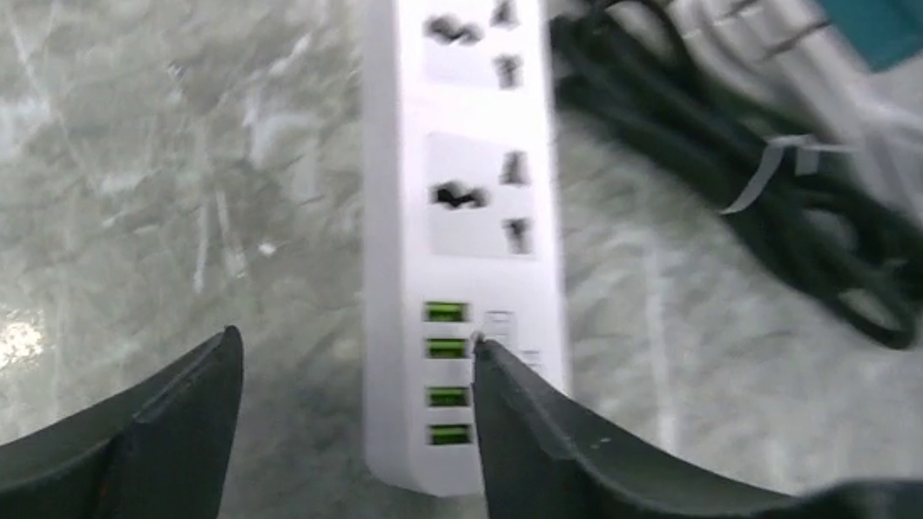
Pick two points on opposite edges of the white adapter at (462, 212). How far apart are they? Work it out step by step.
Physical span ≈ 5.6 cm
Edge pixels: (365, 213), (557, 212)
Span in pixels = √((557 - 365)² + (213 - 212)²) = 192 px
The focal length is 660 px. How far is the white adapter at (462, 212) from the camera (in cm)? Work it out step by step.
Distance from the camera = focal length × physical span / span in pixels = 660 × 5.6 / 192 = 19.2 cm
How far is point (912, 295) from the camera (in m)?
0.238
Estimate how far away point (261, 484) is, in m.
0.177
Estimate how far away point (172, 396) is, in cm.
10.3
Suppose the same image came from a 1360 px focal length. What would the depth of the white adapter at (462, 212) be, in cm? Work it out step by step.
Distance from the camera = focal length × physical span / span in pixels = 1360 × 5.6 / 192 = 39.7 cm
